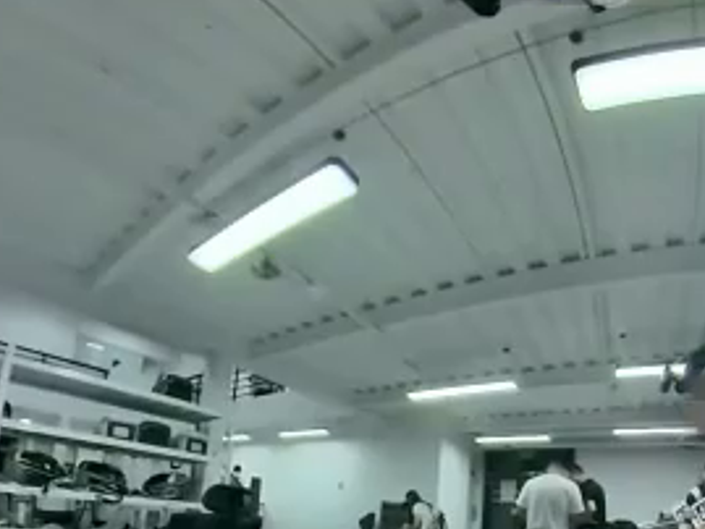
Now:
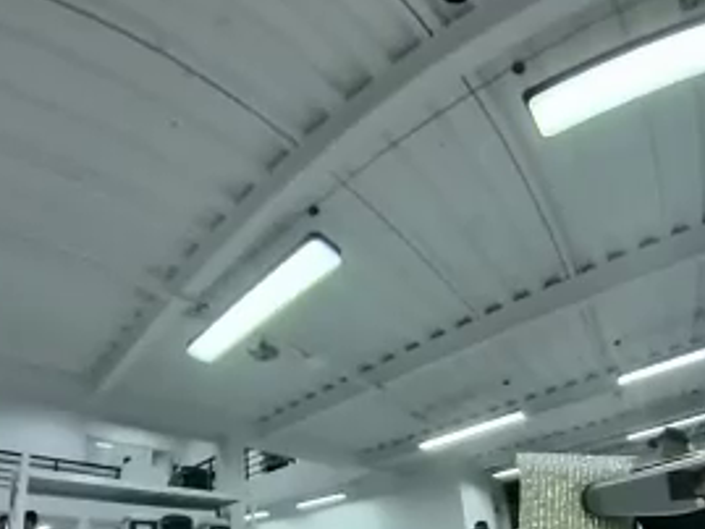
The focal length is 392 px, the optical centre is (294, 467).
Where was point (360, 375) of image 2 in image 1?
[361, 313]
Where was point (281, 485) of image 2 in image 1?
[266, 412]
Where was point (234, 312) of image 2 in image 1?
[242, 225]
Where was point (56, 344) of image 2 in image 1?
[57, 235]
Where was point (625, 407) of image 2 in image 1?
[617, 401]
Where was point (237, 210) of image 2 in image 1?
[260, 121]
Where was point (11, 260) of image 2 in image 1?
[22, 143]
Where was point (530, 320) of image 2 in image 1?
[541, 293]
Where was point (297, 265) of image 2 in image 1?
[312, 187]
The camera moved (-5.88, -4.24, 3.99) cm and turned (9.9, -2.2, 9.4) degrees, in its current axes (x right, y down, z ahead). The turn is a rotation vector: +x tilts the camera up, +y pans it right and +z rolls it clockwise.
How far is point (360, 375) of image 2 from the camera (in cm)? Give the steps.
Match in image 1: (361, 313)
Lens distortion: small
Without the rotation = (361, 313) rotated by (-9.9, 2.2, -9.4) degrees = (353, 377)
Shift in x = 353 - 360 = -7 px, too small to triangulate
Depth by eye ≈ 373.3 cm
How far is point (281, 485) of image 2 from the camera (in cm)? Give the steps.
Match in image 1: (266, 412)
Lens distortion: small
Without the rotation = (266, 412) rotated by (-9.9, 2.2, -9.4) degrees = (278, 484)
Shift in x = 278 - 281 = -3 px, too small to triangulate
Depth by eye ≈ 623.8 cm
